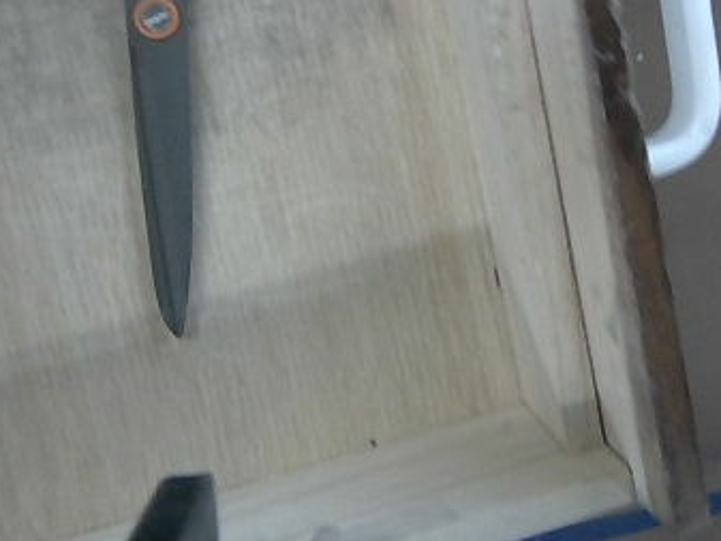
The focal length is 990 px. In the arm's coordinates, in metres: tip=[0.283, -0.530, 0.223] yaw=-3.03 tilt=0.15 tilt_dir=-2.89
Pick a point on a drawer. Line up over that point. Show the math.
Drawer: pixel (424, 368)
Spot straight below the gripper: (425, 319)
Error right in the picture ≈ 0.000 m
Error up in the picture ≈ -0.013 m
Picture right, in the arm's axes = (cos(yaw), sin(yaw)) = (cos(-3.03), sin(-3.03)) = (-0.994, -0.111)
Picture up, in the arm's axes = (-sin(yaw), cos(yaw)) = (0.111, -0.994)
Move = error right × picture right + error up × picture up = 0.000 × (-0.994, -0.111) + (-0.013) × (0.111, -0.994) = (-0.001, 0.013) m
Goal = tip + move = (0.283, -0.530) + (-0.001, 0.013) = (0.282, -0.517) m
Distance to move = √((-0.001)² + 0.013²) = 0.013 m
Lined up before moving (within 0.02 m)? 0.013 < 0.02, so yes
